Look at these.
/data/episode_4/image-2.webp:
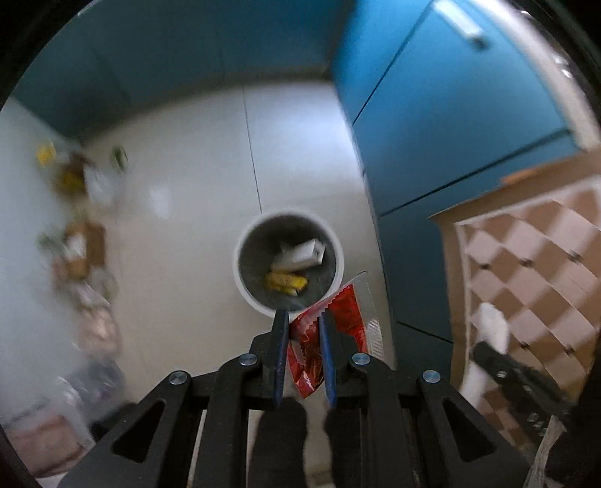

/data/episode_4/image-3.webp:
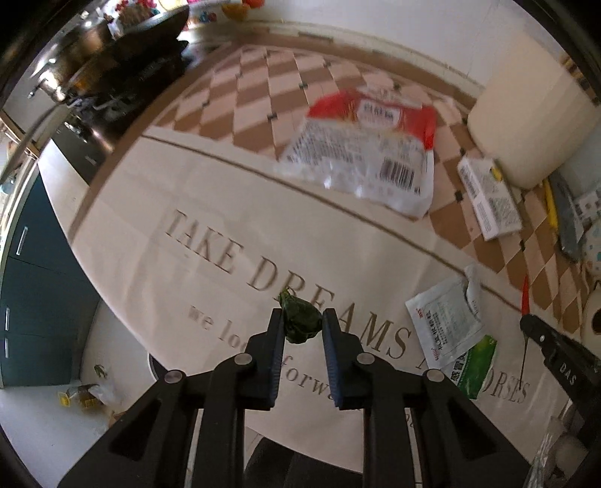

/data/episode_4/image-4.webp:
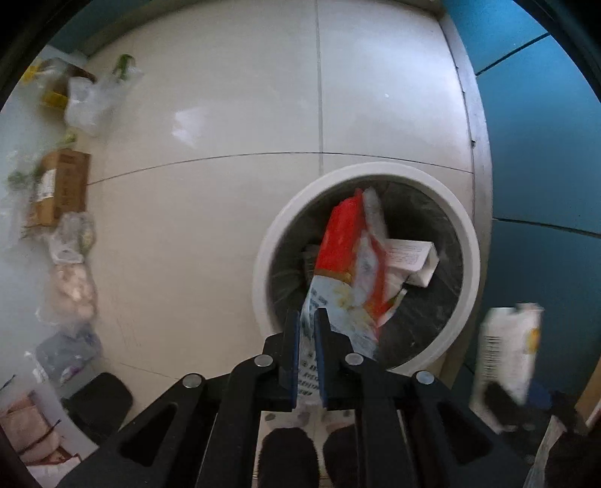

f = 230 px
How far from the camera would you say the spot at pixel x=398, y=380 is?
2.6 in
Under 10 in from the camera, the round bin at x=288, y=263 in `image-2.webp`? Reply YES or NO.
NO
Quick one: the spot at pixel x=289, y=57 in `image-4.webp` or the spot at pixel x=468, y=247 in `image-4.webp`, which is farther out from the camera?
the spot at pixel x=289, y=57 in `image-4.webp`
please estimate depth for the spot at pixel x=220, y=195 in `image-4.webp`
17.3 in
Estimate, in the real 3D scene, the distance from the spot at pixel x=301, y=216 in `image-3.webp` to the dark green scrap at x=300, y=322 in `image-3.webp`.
4.7 in
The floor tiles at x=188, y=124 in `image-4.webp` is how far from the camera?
16.0 in
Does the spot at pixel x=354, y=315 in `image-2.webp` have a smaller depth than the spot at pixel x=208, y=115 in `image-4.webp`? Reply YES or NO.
YES
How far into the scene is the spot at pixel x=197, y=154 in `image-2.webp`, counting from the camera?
28.6 in
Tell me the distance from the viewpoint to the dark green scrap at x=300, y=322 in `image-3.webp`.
4.9 in
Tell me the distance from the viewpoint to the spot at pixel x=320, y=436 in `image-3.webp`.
6.4 in
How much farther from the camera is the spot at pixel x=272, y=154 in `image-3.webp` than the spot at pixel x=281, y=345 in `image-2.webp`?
5.9 in
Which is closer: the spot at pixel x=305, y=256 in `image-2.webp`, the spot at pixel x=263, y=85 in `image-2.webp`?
the spot at pixel x=305, y=256 in `image-2.webp`
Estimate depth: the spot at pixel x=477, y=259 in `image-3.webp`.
7.9 in
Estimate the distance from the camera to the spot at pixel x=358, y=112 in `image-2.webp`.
24.2 in
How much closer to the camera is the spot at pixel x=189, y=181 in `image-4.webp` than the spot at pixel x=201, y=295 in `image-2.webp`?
10.8 in
